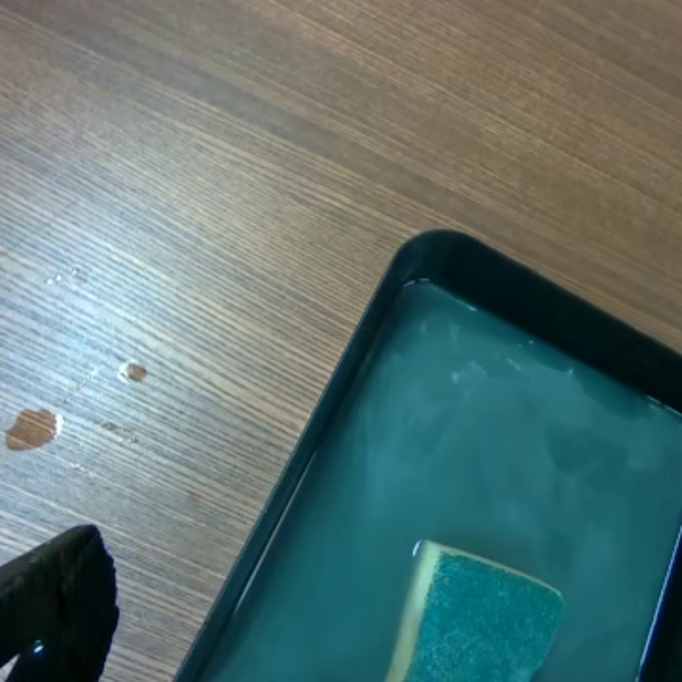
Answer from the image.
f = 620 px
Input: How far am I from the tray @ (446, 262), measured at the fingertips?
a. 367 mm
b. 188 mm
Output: b
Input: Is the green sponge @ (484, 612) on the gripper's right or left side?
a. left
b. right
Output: b
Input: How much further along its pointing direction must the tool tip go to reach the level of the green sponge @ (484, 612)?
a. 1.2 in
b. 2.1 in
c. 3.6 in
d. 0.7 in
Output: c
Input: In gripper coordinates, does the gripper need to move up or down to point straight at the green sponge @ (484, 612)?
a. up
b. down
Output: b
